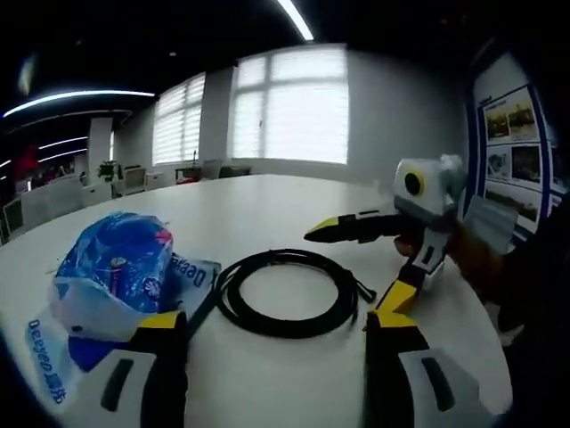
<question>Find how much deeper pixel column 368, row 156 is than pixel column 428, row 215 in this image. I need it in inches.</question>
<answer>roughly 68.7 in</answer>
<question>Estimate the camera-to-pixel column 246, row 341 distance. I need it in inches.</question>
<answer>roughly 4.8 in</answer>
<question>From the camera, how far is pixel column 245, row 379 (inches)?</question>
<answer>roughly 3.6 in</answer>
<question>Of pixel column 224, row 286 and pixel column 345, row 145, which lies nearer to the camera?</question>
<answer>pixel column 224, row 286</answer>
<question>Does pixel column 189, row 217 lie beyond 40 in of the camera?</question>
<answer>nope</answer>
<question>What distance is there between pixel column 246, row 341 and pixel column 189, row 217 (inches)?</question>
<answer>roughly 13.6 in</answer>
